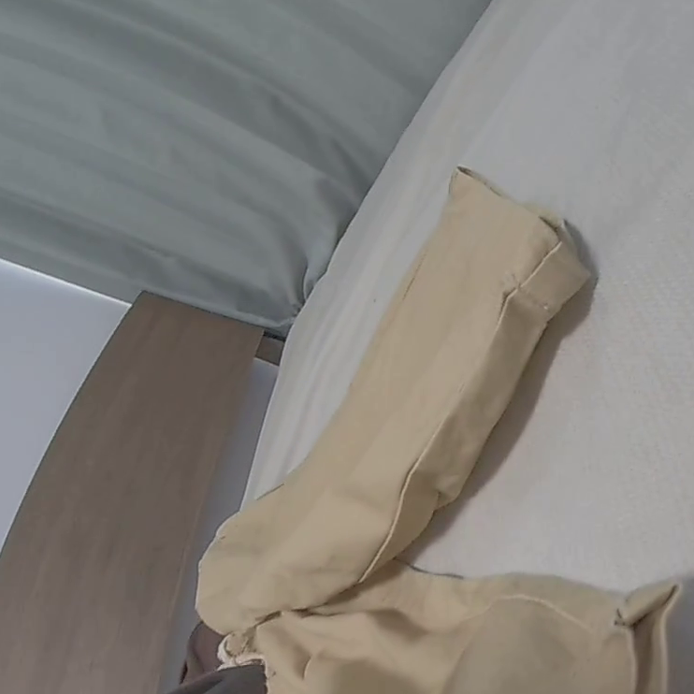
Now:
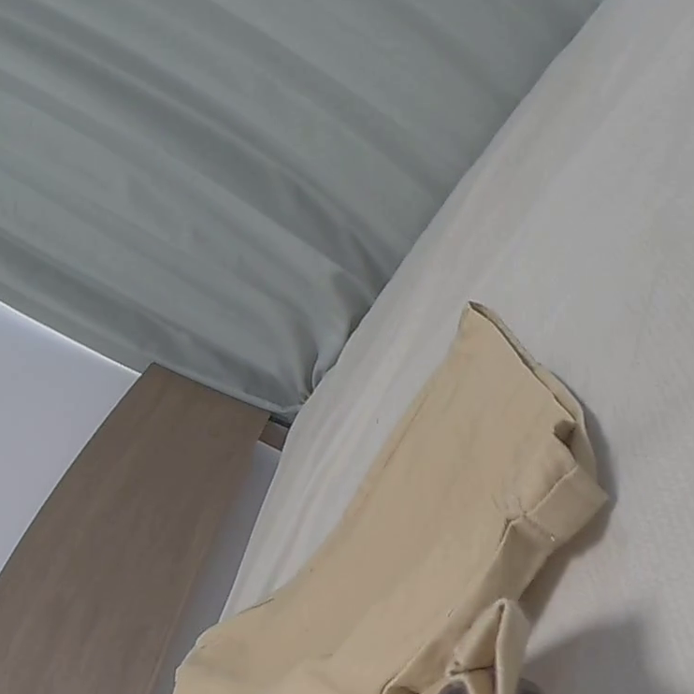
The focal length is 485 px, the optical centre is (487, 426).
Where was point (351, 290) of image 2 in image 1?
[335, 195]
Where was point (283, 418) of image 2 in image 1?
[278, 332]
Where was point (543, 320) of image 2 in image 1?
[527, 167]
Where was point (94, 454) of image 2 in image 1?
[95, 385]
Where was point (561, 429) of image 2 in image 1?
[544, 221]
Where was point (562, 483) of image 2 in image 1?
[549, 258]
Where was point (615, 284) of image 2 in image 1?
[591, 122]
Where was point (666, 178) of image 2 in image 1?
[634, 29]
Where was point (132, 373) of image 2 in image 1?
[122, 304]
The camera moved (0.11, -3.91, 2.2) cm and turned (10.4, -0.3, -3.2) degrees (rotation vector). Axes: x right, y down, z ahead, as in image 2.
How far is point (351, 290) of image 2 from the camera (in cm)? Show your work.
In image 1: (335, 195)
Lens distortion: too large to triangulate
Depth ≈ 114.5 cm
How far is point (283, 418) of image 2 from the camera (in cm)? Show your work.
In image 1: (278, 332)
Lens distortion: too large to triangulate
Depth ≈ 139.7 cm
